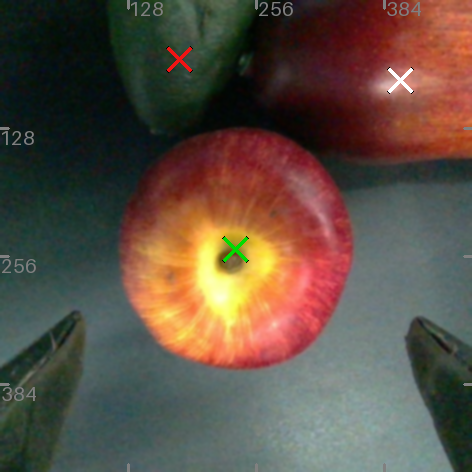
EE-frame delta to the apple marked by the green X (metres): 0.002 left, 0.012 up, 0.019 forward
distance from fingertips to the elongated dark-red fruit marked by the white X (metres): 0.086
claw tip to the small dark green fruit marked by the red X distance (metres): 0.087
